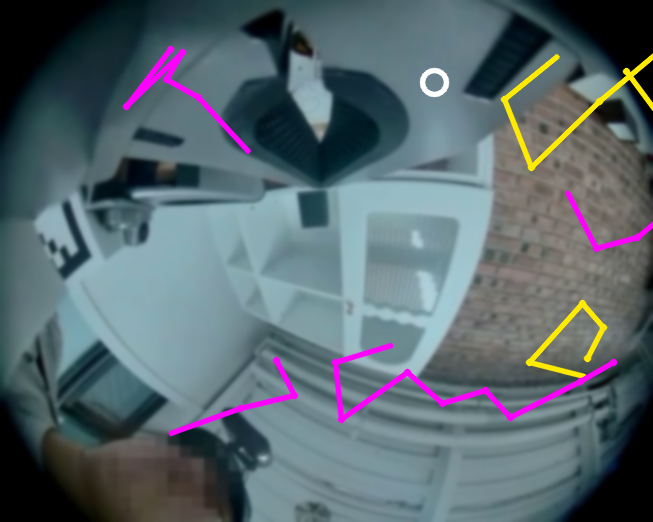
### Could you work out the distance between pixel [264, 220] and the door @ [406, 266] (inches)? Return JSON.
{"answer_in": 21.6}

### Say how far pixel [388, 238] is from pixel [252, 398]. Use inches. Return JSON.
{"answer_in": 72.1}

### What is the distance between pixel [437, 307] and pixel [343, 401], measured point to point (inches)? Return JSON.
{"answer_in": 54.9}

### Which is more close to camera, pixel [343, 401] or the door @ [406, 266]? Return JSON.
{"answer": "door @ [406, 266]"}

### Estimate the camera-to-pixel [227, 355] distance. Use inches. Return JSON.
{"answer_in": 43.3}

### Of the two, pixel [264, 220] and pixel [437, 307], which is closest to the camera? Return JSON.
{"answer": "pixel [437, 307]"}

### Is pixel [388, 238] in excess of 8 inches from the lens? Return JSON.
{"answer": true}

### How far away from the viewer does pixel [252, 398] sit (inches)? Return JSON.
{"answer_in": 44.9}

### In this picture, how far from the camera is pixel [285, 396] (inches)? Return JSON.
{"answer_in": 46.6}

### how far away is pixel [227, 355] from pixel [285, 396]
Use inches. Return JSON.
{"answer_in": 26.7}

